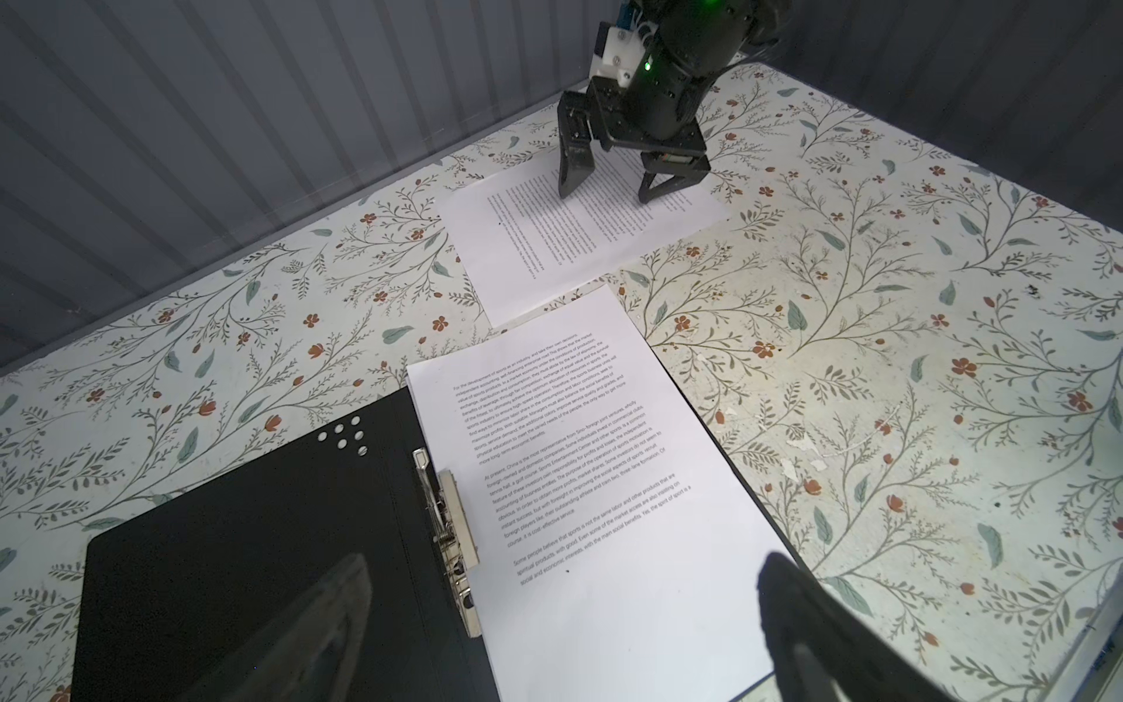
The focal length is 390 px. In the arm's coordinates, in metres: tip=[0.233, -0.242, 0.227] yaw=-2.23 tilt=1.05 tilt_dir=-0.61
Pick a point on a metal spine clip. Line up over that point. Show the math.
Metal spine clip: pixel (452, 534)
Going straight down, the gripper lands at: (585, 610)
Offset right in the image ≈ -0.097 m
Offset up in the image ≈ 0.045 m
Image right, in the arm's axes = (cos(yaw), sin(yaw)) = (cos(-2.23), sin(-2.23)) = (-0.612, -0.790)
Image up, in the arm's axes = (-sin(yaw), cos(yaw)) = (0.790, -0.612)
Move = offset right × image right + offset up × image up = -0.097 × (-0.612, -0.790) + 0.045 × (0.790, -0.612) = (0.095, 0.049) m
Target = tip + move = (0.233, -0.242) + (0.095, 0.049) = (0.328, -0.193) m
Length of the move = √(0.095² + 0.049²) = 0.107 m
Lined up before the move (within 0.02 m)? 0.107 ≥ 0.02, so no
